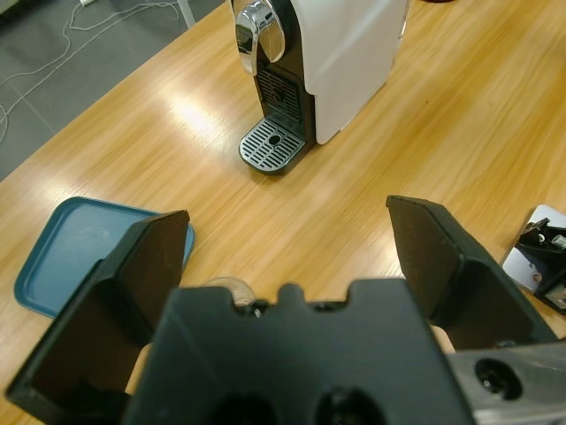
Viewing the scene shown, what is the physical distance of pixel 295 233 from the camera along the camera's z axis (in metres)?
0.35

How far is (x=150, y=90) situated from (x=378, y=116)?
1.370ft

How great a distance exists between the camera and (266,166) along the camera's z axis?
36.7 centimetres

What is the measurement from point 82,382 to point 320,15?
297 millimetres

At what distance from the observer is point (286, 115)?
1.177 ft

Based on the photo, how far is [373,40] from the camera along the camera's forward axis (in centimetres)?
32.0

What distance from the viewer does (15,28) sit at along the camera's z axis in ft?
7.23

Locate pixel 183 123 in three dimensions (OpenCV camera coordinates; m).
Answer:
(-0.181, -0.183, 0.451)

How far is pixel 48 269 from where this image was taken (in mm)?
372

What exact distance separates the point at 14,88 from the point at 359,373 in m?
2.92

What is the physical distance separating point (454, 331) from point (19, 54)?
331.7cm

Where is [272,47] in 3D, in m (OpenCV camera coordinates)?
(-0.016, -0.180, 0.258)

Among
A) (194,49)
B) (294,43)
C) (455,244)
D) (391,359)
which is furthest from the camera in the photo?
(194,49)

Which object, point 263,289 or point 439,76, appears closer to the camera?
point 263,289

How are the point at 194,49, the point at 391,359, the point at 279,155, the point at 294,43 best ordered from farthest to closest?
1. the point at 194,49
2. the point at 279,155
3. the point at 294,43
4. the point at 391,359

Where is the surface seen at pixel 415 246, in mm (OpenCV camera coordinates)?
(48, 6, 99)

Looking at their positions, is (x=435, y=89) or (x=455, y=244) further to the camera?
(x=435, y=89)

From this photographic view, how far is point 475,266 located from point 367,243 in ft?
0.88

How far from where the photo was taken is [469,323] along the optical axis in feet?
0.26

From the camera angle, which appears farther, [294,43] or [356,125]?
[356,125]

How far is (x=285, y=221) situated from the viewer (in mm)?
362

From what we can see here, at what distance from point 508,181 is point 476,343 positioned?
1.221 feet

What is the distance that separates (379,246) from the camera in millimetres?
334
